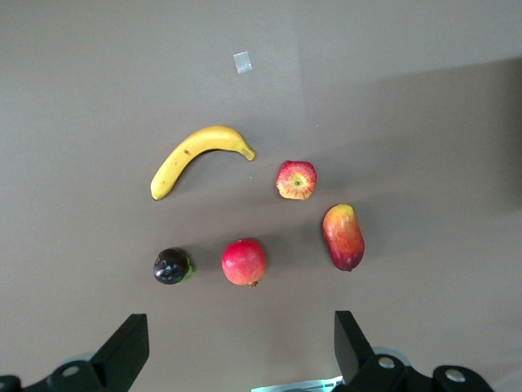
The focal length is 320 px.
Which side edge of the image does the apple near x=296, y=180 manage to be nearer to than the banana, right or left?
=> Right
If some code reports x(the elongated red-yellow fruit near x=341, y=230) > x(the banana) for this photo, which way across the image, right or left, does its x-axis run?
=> Right
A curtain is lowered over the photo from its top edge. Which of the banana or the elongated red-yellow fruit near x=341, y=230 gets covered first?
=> The banana
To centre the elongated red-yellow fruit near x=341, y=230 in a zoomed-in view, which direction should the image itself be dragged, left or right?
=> Left
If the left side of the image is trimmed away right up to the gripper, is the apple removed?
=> No
